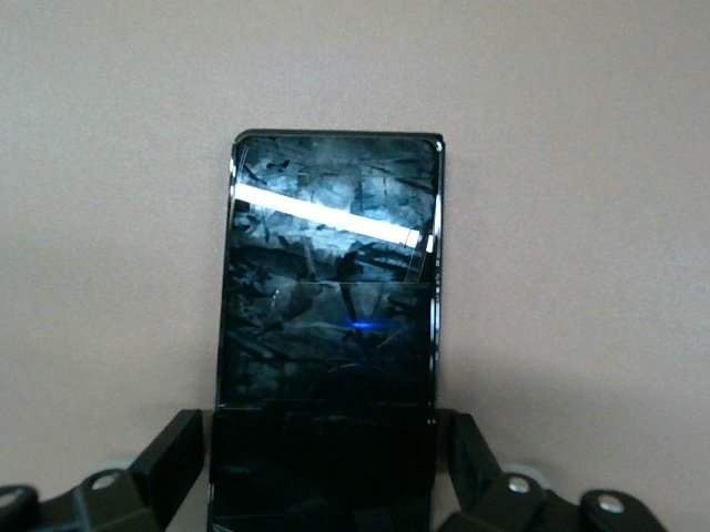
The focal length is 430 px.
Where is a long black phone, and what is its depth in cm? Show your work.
Position in the image: (328, 299)
Opposite edges: (220, 329), (437, 335)
Size in pixels = √((437 - 220)² + (335 - 329)²) = 217 px
Physical size ≈ 7.1 cm
Distance from the camera = focal length · physical size / size in pixels = 430 · 7.1 / 217 = 14.1 cm
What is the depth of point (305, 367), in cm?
13.9
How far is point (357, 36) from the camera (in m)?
0.157
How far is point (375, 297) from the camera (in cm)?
14.1
